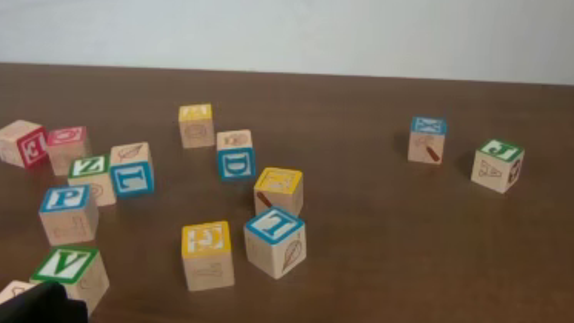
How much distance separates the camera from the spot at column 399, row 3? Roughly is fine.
59 centimetres
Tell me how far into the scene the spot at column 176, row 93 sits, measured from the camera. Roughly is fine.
61 centimetres
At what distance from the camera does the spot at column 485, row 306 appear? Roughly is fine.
32 centimetres
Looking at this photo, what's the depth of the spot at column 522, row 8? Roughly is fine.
56 centimetres
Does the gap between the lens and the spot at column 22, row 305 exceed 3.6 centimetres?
yes
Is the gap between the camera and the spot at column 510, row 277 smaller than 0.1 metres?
no
